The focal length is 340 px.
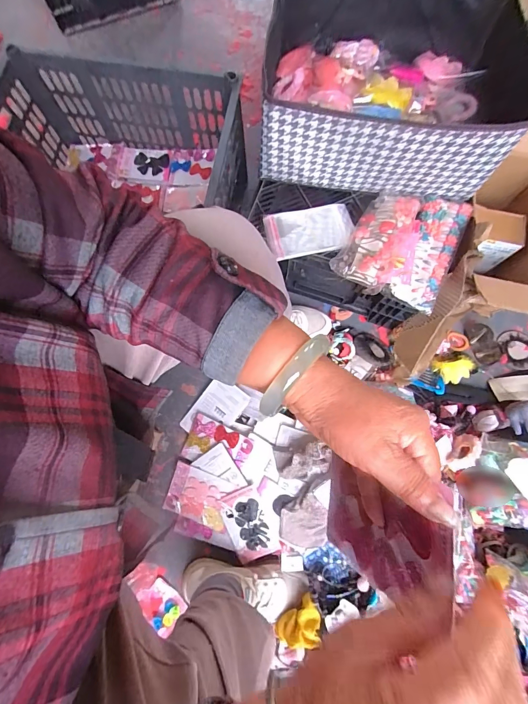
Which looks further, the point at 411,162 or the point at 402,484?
the point at 411,162

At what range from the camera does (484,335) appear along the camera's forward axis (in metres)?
0.774

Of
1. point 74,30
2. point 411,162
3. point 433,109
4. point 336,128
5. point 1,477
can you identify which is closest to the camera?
point 1,477

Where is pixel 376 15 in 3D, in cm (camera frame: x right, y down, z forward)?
(21.3, -63.9, 61.5)

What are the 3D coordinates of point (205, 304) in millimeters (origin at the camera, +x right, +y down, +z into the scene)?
(-42, -34, 238)

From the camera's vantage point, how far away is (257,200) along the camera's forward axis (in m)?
0.670

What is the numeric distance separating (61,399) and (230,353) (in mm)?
113

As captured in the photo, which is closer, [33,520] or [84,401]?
[33,520]

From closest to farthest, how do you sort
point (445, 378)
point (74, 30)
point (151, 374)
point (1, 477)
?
point (1, 477) → point (151, 374) → point (445, 378) → point (74, 30)

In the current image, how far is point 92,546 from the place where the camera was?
0.703 feet

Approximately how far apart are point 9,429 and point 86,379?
0.231 ft

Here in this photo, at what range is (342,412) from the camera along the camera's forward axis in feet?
0.711

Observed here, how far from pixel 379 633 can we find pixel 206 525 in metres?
0.584

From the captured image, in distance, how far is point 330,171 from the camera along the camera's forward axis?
1.963 feet

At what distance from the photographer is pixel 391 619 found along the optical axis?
171mm

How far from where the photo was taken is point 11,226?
7.41 inches

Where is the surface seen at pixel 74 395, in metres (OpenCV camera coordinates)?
(-0.129, 0.029, 0.230)

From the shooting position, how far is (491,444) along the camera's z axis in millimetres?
673

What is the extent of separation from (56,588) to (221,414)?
54.3cm

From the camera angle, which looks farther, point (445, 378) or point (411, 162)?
point (445, 378)

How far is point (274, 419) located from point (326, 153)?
503 mm

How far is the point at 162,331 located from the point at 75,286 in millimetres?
68

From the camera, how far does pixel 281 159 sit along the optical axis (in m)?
0.592
